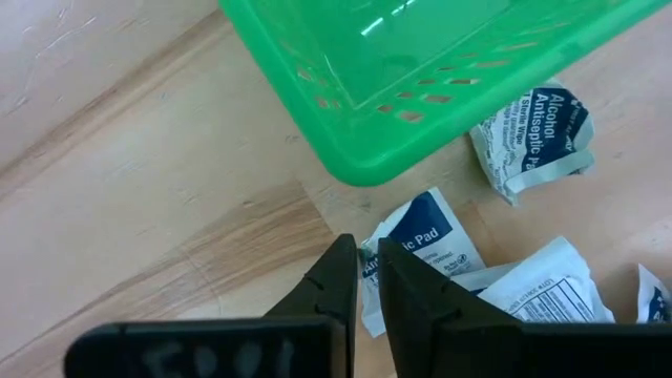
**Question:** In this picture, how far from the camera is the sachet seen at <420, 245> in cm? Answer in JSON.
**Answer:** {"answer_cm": 12.0}

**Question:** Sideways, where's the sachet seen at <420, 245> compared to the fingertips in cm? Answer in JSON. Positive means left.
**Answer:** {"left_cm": -1.9}

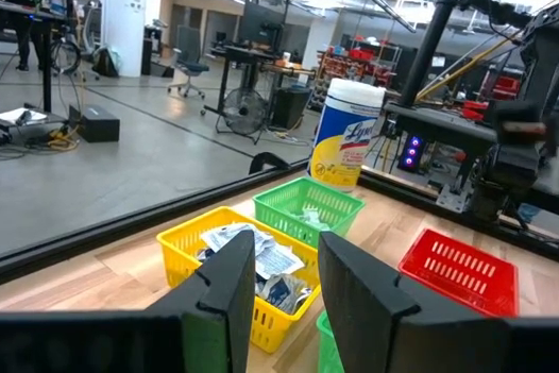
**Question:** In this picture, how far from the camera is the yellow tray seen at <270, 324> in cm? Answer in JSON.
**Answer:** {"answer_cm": 30.8}

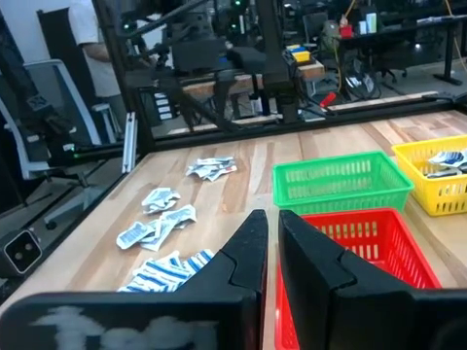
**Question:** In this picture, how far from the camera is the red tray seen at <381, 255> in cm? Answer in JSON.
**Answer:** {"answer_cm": 30.6}

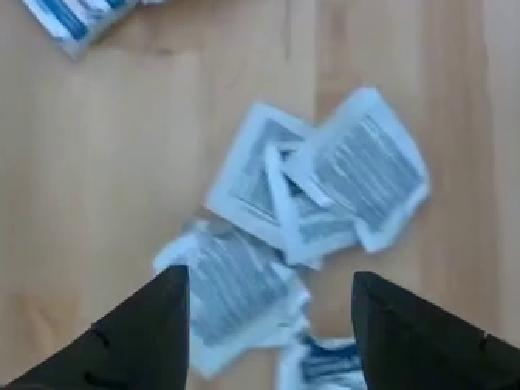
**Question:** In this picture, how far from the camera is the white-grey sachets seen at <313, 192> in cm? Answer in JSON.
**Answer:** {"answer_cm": 19.0}

